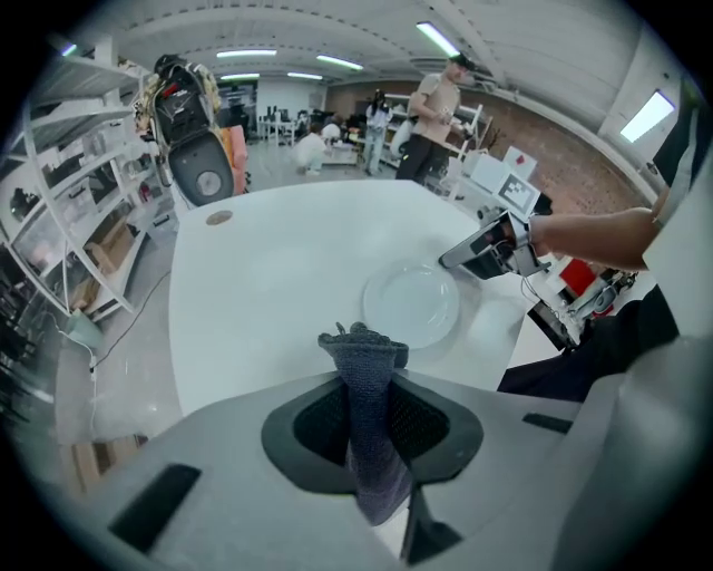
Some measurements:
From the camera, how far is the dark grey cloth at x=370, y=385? 7.8 cm
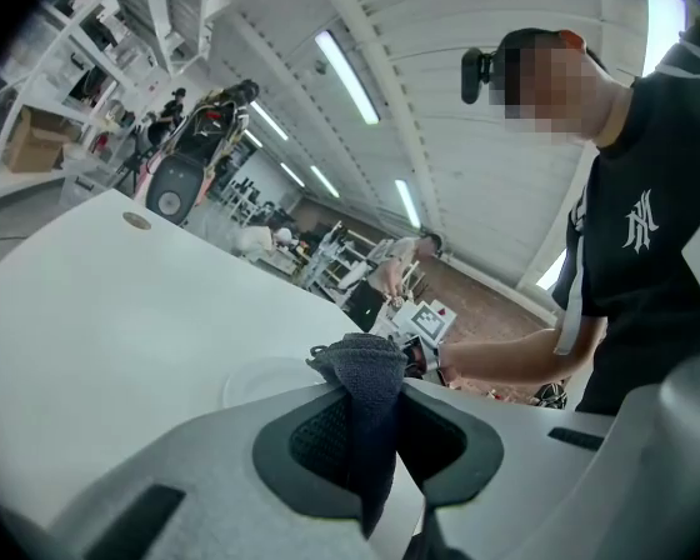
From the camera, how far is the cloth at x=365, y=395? 8.0 cm
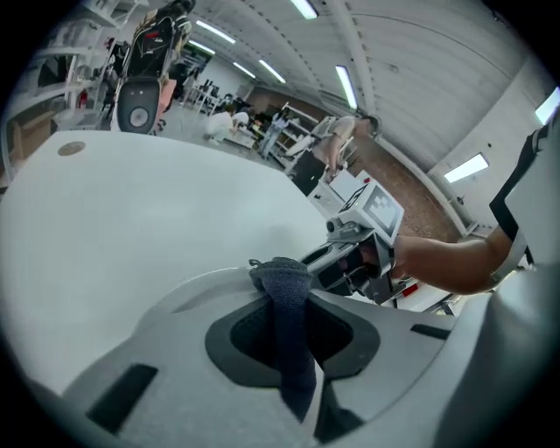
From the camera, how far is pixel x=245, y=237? 22.5 cm
